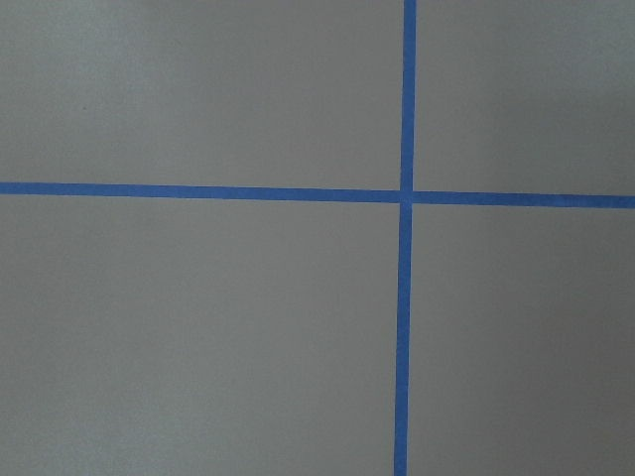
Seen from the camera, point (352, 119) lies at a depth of 37.0 cm.
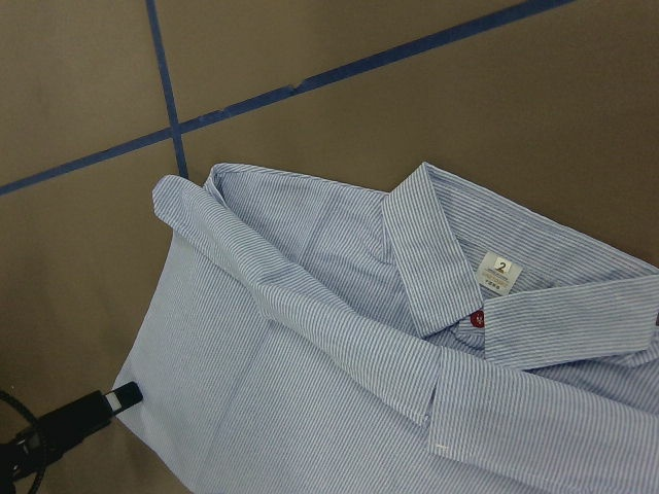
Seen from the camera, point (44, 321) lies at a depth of 53.5 cm.
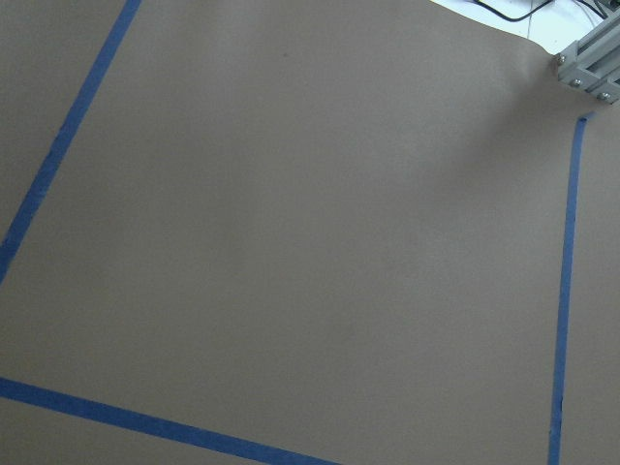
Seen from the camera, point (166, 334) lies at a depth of 28.4 cm.
